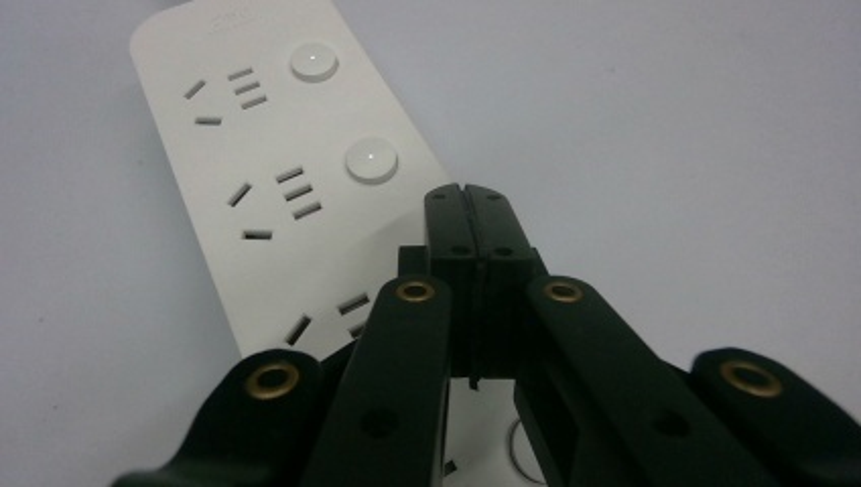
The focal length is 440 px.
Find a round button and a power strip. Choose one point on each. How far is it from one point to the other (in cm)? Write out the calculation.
Round button: pixel (372, 157), depth ≈ 12.4 cm
Power strip: pixel (303, 161), depth ≈ 12.5 cm
Gap in the image plane ≈ 2.0 cm
Depth gap = 12.5 − 12.4 = 0.1 cm
Straight-line distance = √(gap in the image plane² + depth gap²) = √(2.0² + 0.1²) = 2.0 cm
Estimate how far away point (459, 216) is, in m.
0.094
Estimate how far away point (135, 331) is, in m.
0.133
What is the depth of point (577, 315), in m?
0.070
